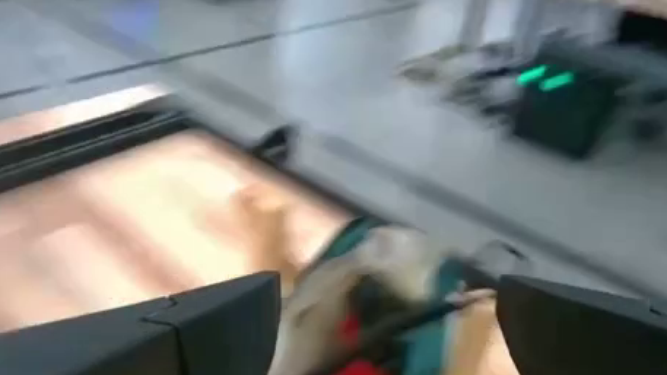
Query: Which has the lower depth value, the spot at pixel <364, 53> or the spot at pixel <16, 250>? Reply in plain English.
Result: The spot at pixel <16, 250>, I think.
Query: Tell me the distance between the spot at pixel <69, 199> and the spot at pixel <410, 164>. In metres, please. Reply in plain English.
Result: About 2.10m.
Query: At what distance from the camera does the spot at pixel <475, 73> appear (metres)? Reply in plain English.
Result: I'd estimate 3.62m.
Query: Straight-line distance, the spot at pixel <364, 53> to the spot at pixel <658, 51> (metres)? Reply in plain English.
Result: approx 2.06m
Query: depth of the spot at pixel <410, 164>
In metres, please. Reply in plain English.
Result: Looks like 2.52m.
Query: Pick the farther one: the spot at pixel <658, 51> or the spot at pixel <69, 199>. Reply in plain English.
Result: The spot at pixel <658, 51>.
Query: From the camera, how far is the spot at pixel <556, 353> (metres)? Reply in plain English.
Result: Depth: 0.08m.
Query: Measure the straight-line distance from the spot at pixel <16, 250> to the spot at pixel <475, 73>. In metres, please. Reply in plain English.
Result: 3.56m or so.
